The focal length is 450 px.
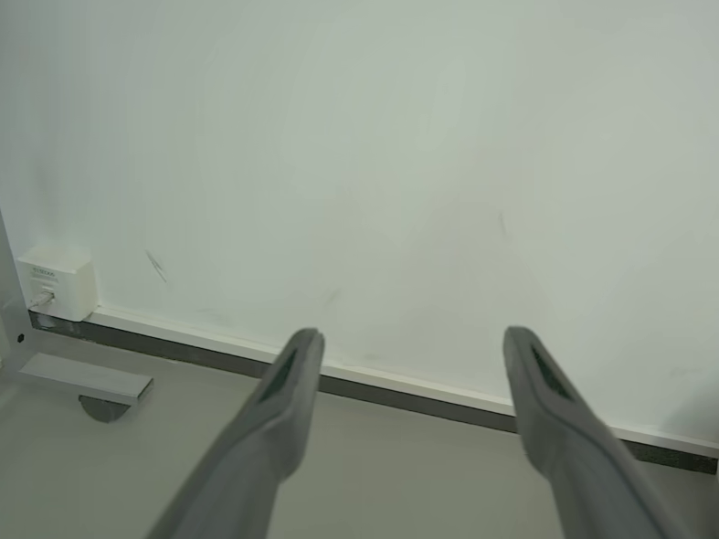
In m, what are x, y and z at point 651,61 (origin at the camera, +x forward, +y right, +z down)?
(0.477, 0.324, -0.233)

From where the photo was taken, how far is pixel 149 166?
638 millimetres

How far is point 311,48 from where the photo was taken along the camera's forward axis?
53.6cm

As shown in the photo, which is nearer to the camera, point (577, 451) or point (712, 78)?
point (577, 451)

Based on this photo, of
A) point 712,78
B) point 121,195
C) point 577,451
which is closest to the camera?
point 577,451

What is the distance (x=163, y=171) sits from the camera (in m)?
0.637

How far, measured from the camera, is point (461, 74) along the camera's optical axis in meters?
0.519

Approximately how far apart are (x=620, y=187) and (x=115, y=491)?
75.0 cm

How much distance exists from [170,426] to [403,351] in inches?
14.53

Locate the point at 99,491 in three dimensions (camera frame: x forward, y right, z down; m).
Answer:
(0.565, -0.330, 0.282)

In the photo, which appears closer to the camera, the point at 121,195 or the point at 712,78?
the point at 712,78

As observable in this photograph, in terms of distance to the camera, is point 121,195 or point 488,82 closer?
point 488,82

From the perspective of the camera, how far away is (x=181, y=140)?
0.613 m

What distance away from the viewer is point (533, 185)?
22.05 inches

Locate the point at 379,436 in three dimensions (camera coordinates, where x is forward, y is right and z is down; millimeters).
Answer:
(714, 33, 274)

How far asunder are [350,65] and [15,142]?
19.01 inches

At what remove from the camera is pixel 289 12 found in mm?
524

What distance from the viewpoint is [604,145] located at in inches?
20.61

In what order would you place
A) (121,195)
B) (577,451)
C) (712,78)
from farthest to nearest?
(121,195)
(712,78)
(577,451)

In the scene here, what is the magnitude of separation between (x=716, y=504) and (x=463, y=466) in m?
0.380

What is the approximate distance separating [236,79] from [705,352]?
30.22 inches

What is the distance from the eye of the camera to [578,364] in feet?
2.200

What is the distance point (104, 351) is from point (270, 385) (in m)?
0.799
